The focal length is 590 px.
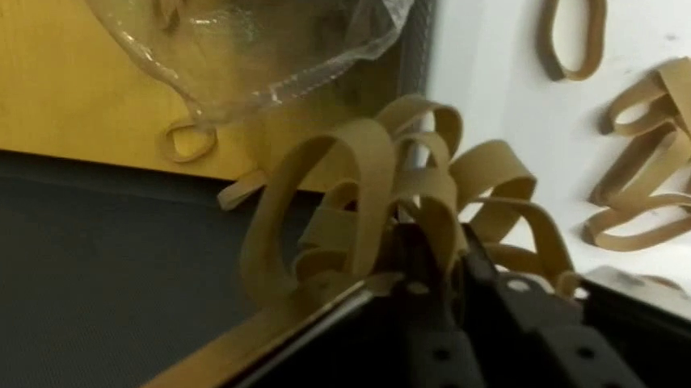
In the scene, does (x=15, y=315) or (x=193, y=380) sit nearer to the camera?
(x=193, y=380)

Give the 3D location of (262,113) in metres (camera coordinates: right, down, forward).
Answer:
(-0.069, -0.067, 0.488)

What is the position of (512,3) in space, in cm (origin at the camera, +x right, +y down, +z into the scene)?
(7.7, -8.8, 27.5)

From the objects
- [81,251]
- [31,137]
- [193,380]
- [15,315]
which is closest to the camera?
[193,380]

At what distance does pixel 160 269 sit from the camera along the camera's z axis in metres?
0.467

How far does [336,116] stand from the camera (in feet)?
1.581

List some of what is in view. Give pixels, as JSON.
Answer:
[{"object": "held rubber bands", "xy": [356, 180]}]

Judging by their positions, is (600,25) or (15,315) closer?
(600,25)

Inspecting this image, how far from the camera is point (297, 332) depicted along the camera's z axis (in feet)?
0.358

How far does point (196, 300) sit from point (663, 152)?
32.3 centimetres

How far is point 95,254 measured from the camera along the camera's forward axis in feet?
1.561

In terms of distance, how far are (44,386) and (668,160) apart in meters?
0.391

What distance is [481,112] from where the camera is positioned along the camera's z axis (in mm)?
301

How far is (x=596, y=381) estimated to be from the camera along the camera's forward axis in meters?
0.088

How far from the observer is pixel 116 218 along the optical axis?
20.02 inches

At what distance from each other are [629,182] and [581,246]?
0.048 meters

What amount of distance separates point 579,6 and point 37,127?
1.489ft

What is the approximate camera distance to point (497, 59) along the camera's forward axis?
0.288 metres
